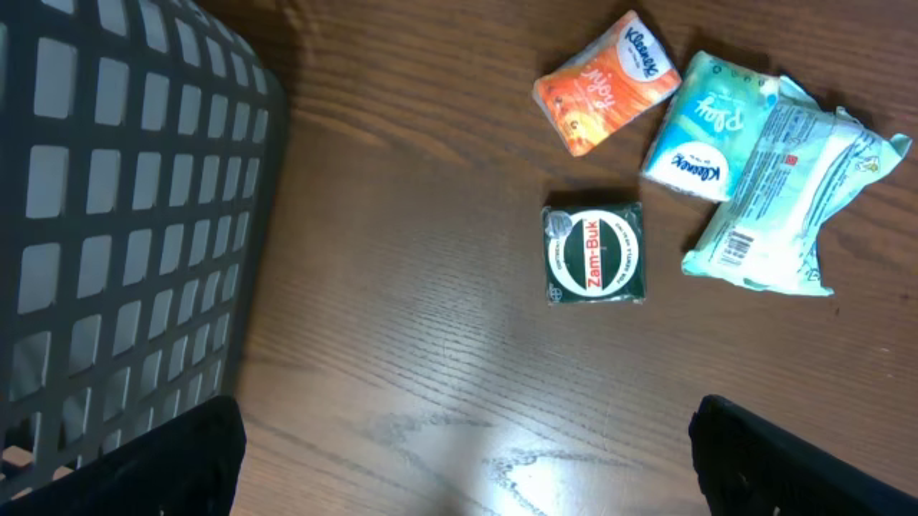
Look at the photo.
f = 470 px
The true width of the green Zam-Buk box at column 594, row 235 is 2.4 inches.
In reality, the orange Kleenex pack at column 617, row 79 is 1.9 inches wide.
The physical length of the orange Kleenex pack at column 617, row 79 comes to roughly 2.9 inches.
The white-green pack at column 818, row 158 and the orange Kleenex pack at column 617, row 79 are 4.6 inches apart.
